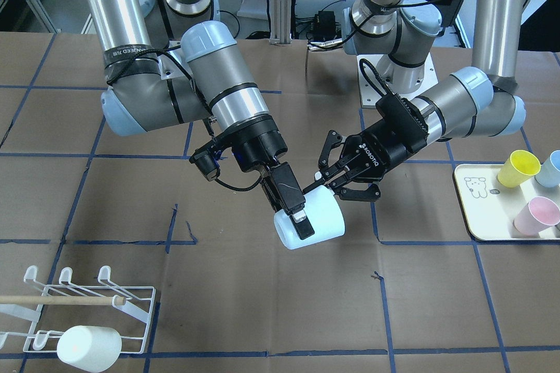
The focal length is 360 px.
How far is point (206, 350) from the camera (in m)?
0.731
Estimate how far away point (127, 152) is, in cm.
95.5
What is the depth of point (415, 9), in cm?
93.6
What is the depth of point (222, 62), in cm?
49.3
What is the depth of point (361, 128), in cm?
104.1
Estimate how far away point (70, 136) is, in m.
0.982
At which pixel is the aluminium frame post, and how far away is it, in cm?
(280, 10), 109.3 cm
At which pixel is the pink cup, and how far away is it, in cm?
(541, 213), 87.9 cm
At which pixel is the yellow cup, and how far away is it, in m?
(520, 166), 0.935 m
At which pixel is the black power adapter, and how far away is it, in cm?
(326, 27), 221.0 cm
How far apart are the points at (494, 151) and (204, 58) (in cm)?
85.6
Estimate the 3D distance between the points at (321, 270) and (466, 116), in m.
0.452
